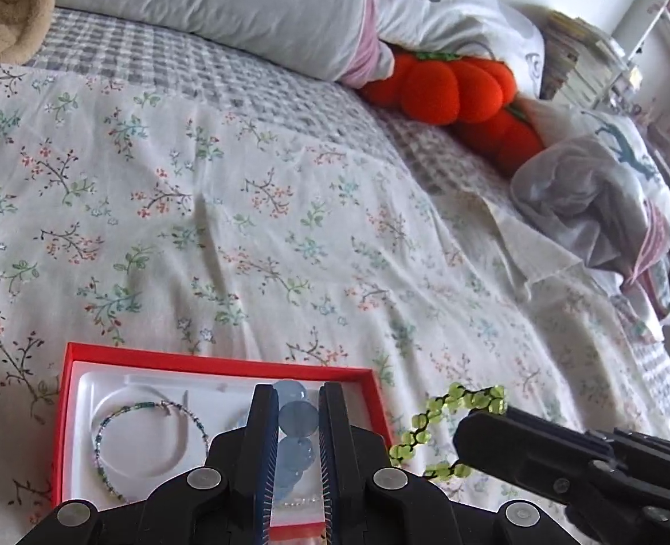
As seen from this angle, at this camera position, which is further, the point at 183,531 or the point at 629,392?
the point at 629,392

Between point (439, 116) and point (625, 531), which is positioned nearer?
point (625, 531)

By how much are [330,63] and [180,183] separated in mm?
422

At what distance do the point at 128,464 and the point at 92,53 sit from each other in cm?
46.4

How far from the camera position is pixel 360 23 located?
629 millimetres

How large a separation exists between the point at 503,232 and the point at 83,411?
58.4 cm

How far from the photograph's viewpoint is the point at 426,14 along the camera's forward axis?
77.1cm

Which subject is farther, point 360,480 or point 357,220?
point 357,220

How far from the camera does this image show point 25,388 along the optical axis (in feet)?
0.63

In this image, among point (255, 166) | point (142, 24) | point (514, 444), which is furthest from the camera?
point (142, 24)

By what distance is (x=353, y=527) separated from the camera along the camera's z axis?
0.227 ft

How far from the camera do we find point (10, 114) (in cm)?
29.4

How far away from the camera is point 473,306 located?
1.605ft

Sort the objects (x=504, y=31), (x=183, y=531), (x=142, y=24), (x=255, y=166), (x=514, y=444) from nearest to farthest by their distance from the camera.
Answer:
(x=183, y=531)
(x=514, y=444)
(x=255, y=166)
(x=142, y=24)
(x=504, y=31)

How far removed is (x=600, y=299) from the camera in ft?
1.85

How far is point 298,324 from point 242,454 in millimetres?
246

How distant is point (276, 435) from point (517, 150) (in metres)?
0.89

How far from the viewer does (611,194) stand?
65.8 cm

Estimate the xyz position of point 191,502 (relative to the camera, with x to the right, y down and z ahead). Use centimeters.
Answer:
(-2.7, 4.4, 6.8)

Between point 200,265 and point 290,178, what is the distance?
0.563 ft

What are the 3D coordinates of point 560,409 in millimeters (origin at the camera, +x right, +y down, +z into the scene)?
(267, 158, 426)

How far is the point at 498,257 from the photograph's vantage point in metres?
0.59

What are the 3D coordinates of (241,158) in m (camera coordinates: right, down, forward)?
(-0.097, -0.120, 0.425)
